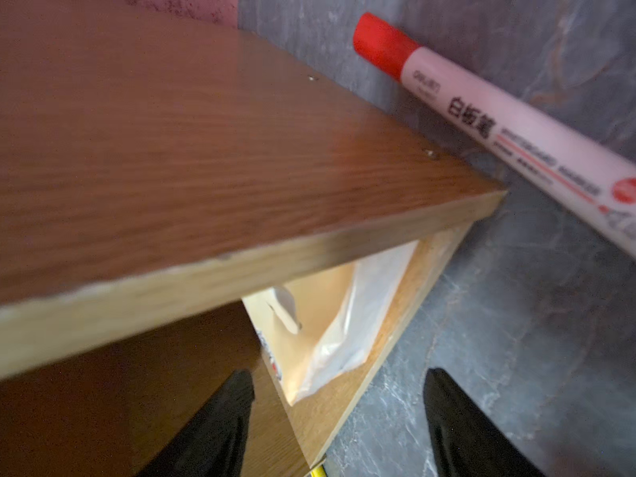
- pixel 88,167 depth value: 54 mm
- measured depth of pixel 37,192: 47 mm
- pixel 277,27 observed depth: 212 mm
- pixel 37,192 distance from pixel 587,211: 121 mm
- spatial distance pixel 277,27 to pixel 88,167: 214 mm
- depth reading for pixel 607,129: 72 mm
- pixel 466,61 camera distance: 100 mm
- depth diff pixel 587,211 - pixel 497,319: -41 mm
